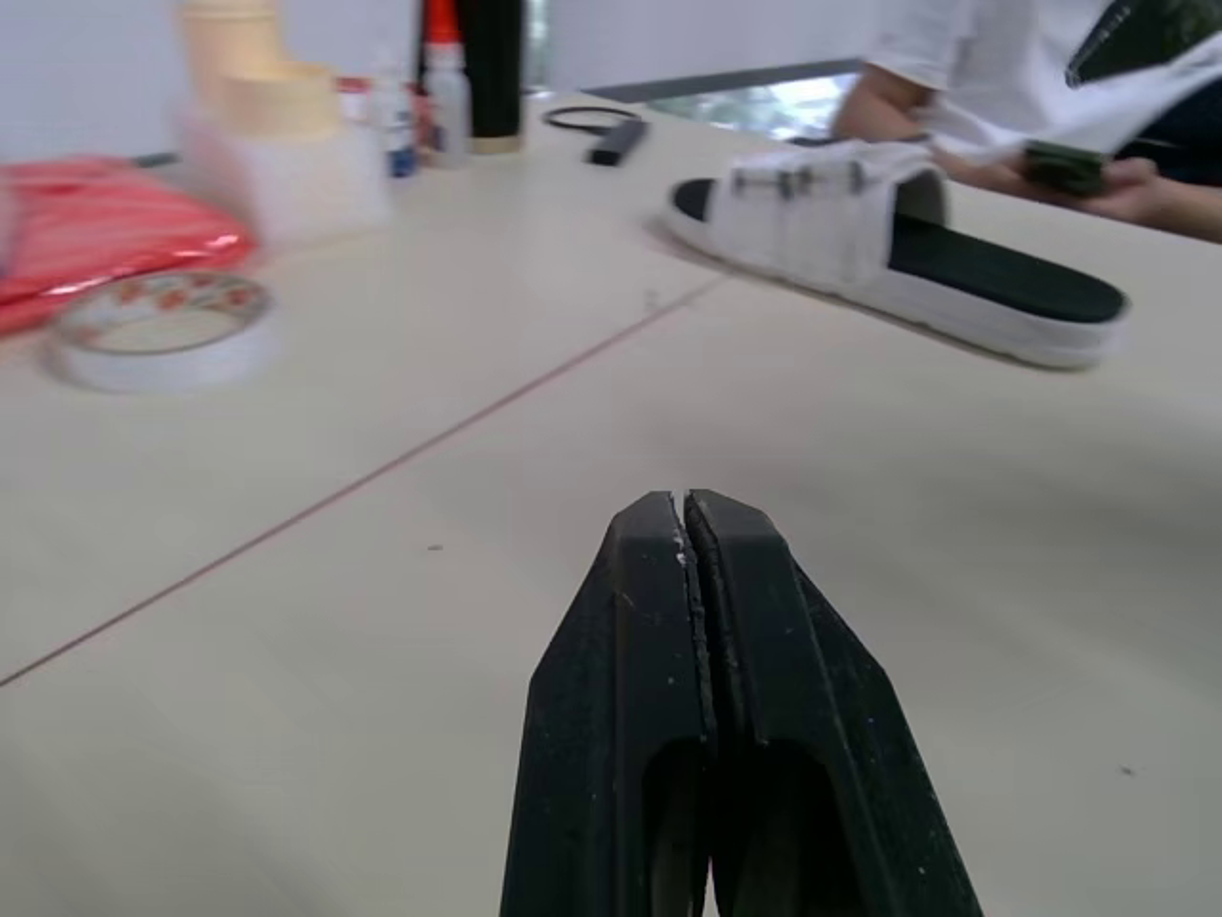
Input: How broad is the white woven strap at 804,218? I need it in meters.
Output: 0.072 meters
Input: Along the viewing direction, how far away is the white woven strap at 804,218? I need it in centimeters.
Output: I'd estimate 37.9 centimeters.
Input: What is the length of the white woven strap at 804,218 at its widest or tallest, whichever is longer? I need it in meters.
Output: Roughly 0.135 meters.
